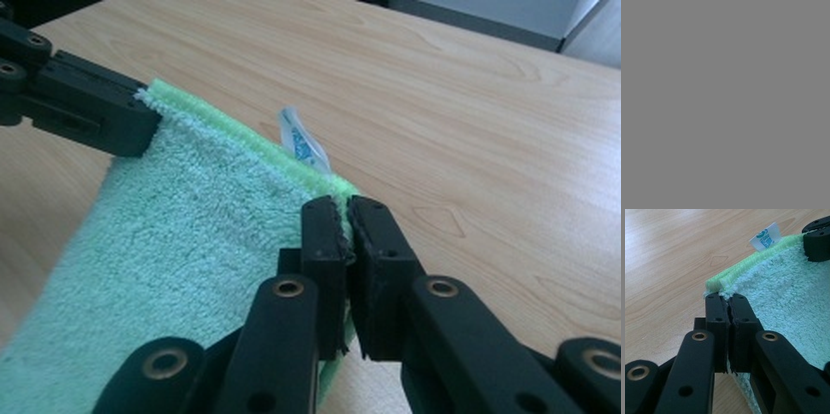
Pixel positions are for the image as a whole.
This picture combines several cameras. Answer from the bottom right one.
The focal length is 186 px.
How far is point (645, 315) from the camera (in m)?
0.188
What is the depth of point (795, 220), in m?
0.320
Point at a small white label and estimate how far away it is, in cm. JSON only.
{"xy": [766, 236], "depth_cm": 12.3}
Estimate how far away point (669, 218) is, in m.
0.286
